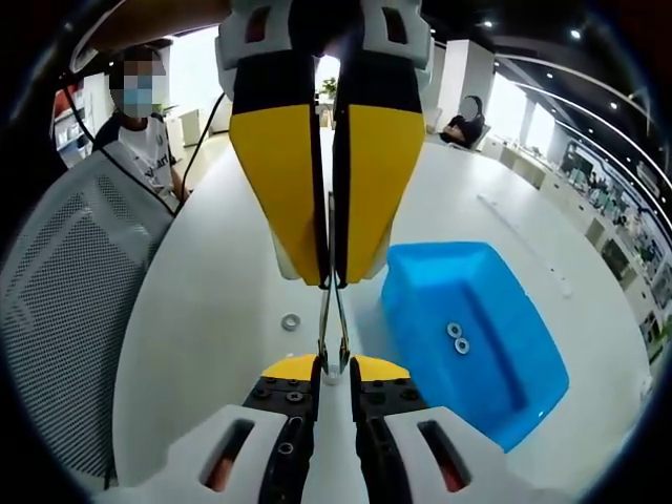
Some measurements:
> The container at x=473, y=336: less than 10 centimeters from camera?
no
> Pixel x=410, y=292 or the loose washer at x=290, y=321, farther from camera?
the loose washer at x=290, y=321
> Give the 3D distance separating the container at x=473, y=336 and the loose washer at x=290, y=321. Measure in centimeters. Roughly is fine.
16 centimeters
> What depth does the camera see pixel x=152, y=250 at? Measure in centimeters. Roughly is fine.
21 centimeters
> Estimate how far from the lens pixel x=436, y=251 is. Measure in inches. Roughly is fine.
7 inches
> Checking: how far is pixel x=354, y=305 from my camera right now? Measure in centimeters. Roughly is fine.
19 centimeters
